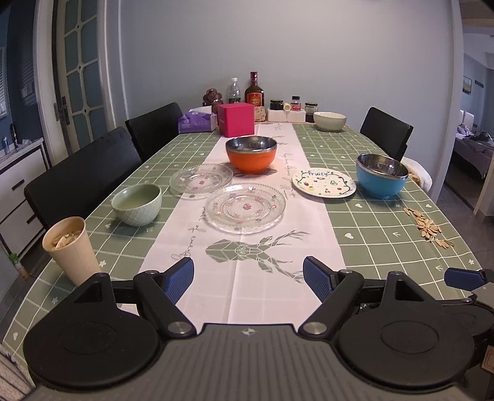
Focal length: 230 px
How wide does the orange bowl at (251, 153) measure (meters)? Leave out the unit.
0.11

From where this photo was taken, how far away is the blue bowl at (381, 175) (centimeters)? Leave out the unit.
41

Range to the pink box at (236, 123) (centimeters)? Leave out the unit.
83

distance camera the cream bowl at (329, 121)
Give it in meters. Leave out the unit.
0.88

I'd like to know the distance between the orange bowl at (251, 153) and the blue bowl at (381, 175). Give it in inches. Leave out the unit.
11

